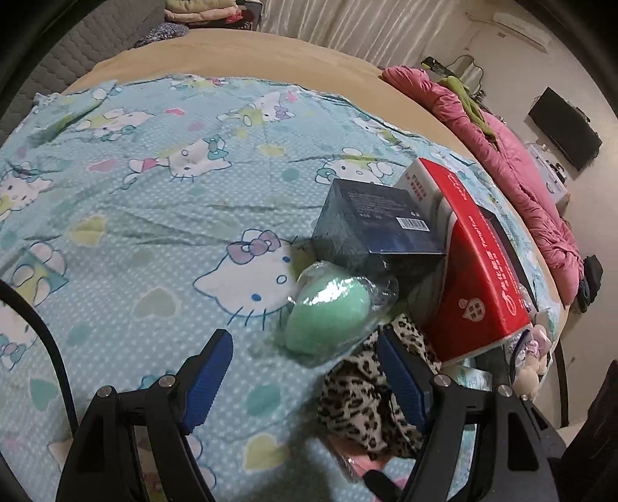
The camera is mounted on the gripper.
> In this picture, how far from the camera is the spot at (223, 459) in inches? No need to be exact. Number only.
4
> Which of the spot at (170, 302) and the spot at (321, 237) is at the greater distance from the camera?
spot at (321, 237)
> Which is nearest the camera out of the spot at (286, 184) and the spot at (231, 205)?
spot at (231, 205)
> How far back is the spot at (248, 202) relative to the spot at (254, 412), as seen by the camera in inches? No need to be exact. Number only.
3
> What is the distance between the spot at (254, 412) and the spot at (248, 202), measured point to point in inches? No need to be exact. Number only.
7
